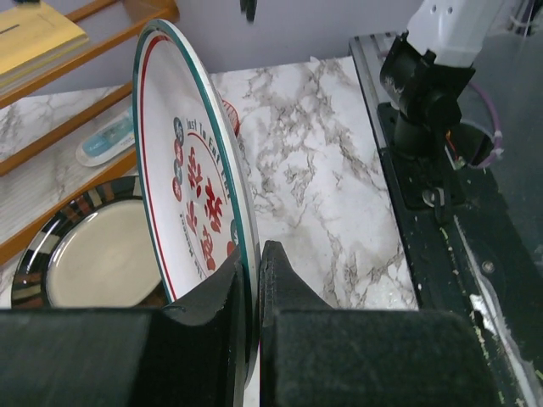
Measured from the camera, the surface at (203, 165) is 6.8 inches away.
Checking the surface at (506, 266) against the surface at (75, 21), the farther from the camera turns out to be the surface at (75, 21).
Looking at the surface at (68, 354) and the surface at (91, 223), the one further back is the surface at (91, 223).
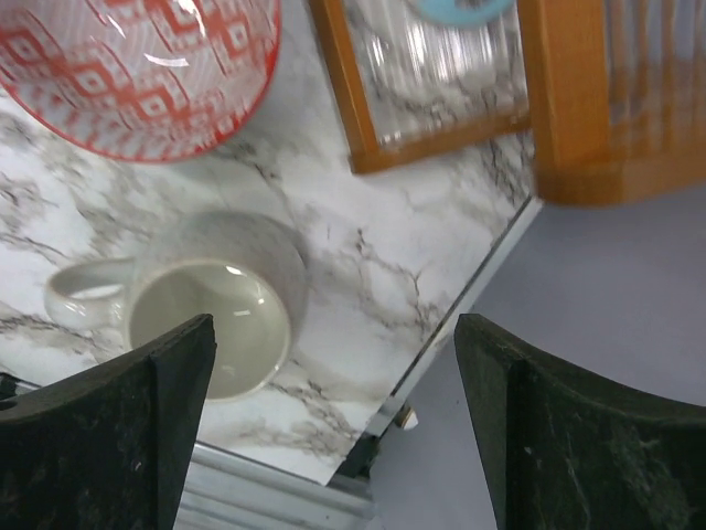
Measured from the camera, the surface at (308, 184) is 10.7 inches away.
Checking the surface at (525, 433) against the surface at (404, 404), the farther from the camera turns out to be the surface at (404, 404).
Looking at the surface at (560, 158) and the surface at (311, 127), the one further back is the surface at (311, 127).
